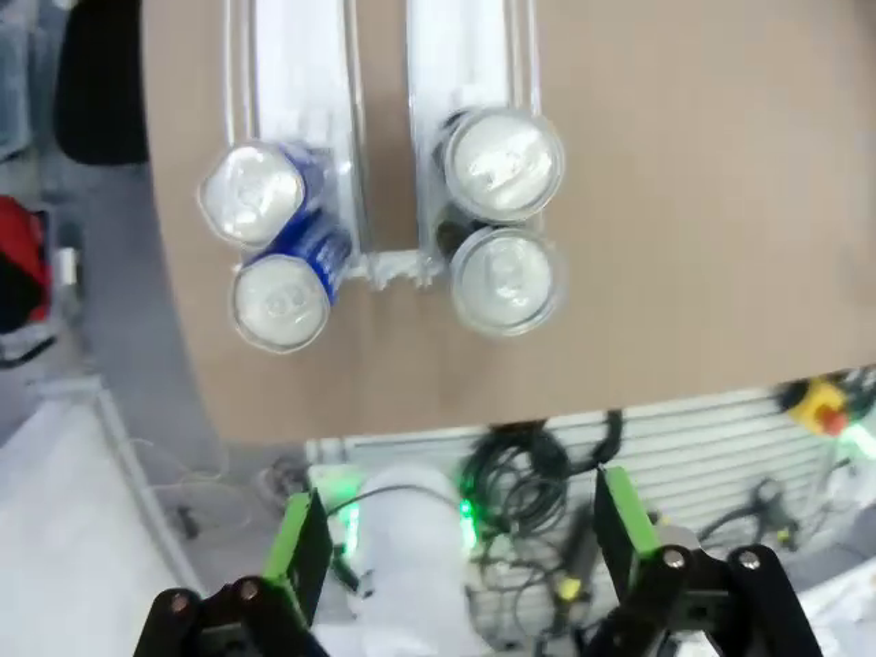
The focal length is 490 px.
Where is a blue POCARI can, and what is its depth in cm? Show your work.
Location: (284, 290)
Opposite edges: (263, 252), (328, 317)
Apparent size = √((328 - 263)² + (317 - 252)²) = 92 px
Real size ≈ 4.5 cm
Depth = focal length × real size / apparent size = 490 × 4.5 / 92 = 24.0 cm
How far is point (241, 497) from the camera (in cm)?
155.5
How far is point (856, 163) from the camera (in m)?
0.362
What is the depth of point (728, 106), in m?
0.339
